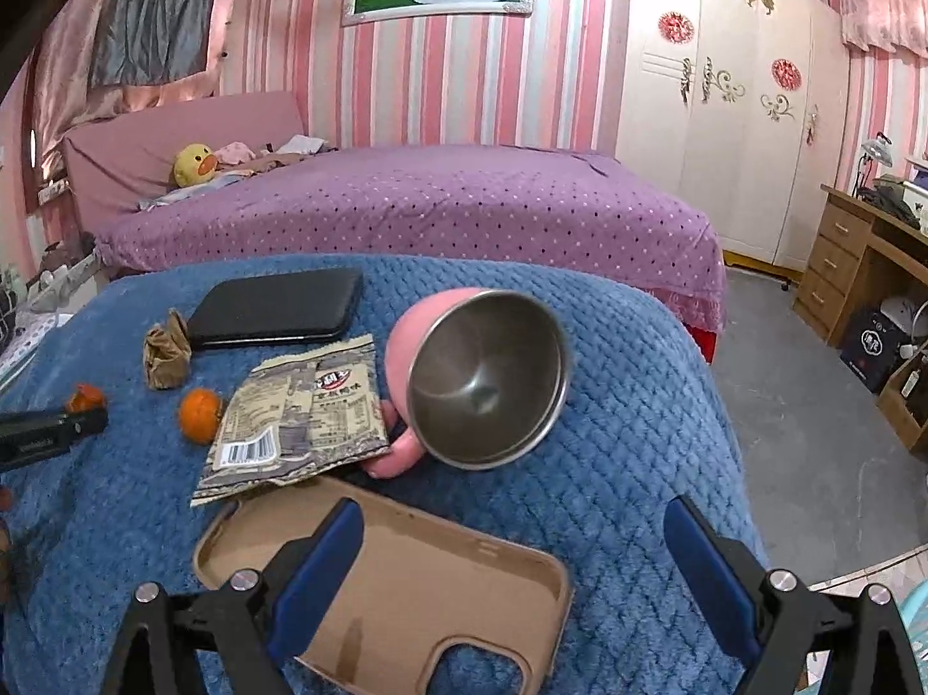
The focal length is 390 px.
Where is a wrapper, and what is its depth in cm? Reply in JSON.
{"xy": [300, 414], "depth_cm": 16.9}
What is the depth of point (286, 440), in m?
0.155
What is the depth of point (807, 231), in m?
1.896
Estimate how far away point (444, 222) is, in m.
0.805
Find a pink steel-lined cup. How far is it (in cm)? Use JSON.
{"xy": [485, 382], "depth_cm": 21.2}
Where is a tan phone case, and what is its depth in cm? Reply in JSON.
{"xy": [415, 599], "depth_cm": 12.4}
